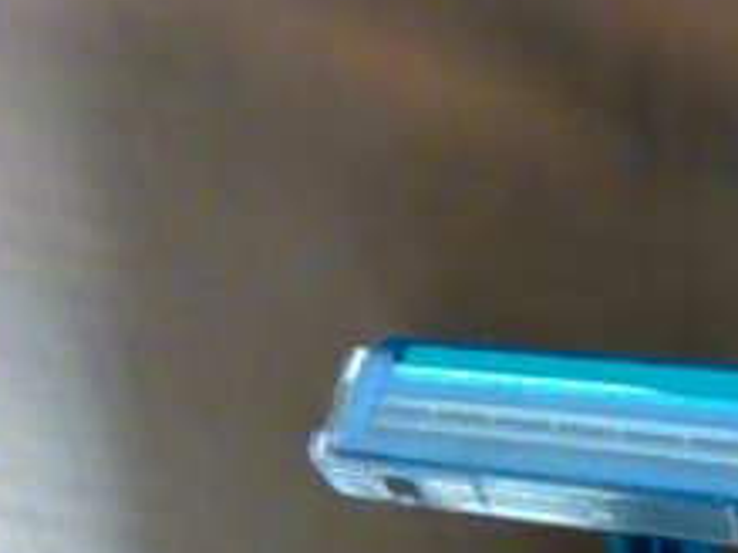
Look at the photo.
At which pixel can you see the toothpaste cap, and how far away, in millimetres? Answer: This photo doesn't show any toothpaste cap.
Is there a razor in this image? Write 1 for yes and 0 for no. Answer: 1
